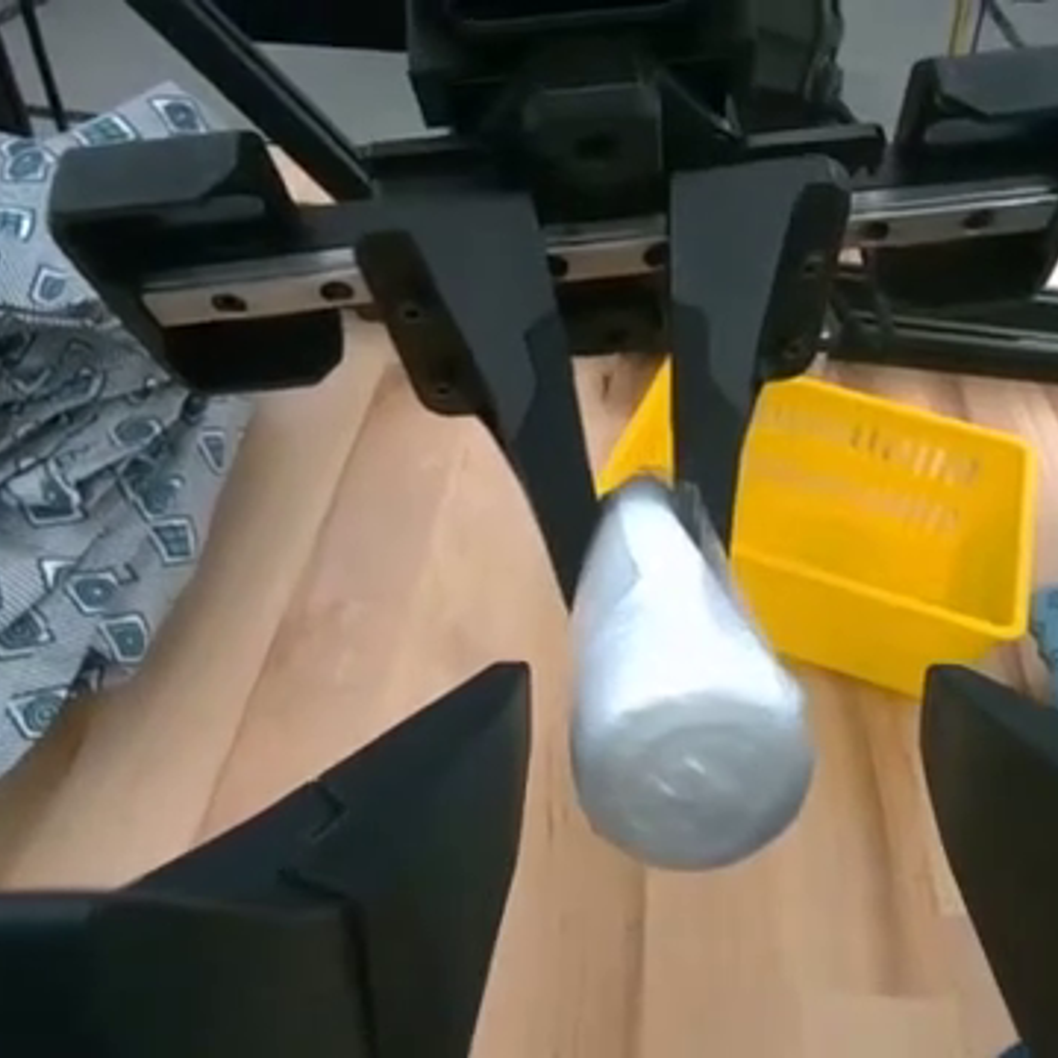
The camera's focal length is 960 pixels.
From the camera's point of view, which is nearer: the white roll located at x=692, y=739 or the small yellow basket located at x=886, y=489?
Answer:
white roll
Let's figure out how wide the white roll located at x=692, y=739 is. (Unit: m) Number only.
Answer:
0.023
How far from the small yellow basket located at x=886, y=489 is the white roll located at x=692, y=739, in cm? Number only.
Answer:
33.5
